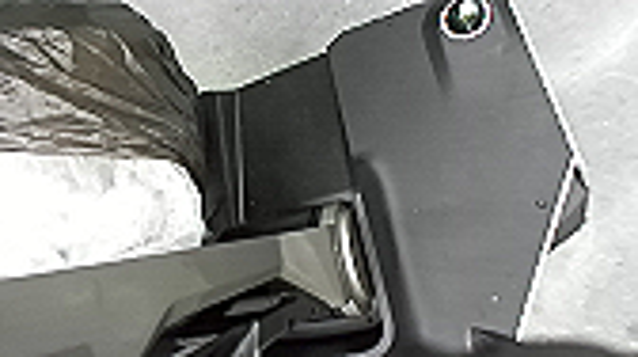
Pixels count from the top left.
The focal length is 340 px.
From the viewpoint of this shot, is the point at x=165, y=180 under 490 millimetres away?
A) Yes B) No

A)

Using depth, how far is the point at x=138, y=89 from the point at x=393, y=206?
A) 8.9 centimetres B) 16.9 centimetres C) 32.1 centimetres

C)

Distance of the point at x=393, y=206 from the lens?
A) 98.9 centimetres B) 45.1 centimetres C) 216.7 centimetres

B)

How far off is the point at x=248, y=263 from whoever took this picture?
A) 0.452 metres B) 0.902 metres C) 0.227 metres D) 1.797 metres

C)

